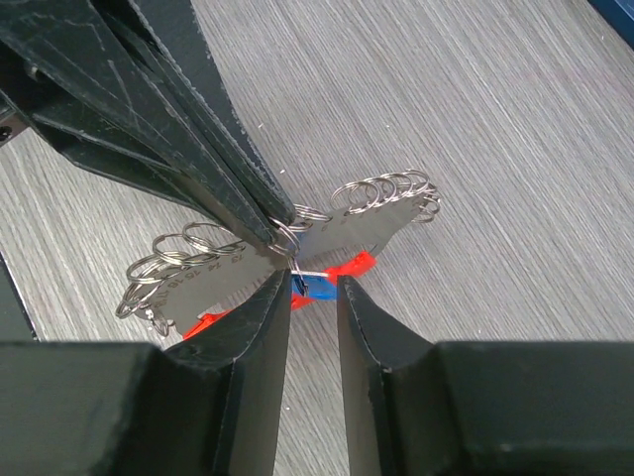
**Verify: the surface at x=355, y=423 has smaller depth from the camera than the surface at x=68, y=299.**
Yes.

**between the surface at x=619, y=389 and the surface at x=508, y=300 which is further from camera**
Comparing the surface at x=619, y=389 with the surface at x=508, y=300, the object at greater depth is the surface at x=508, y=300.

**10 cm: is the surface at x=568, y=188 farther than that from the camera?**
Yes.

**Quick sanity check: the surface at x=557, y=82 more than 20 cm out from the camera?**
Yes.

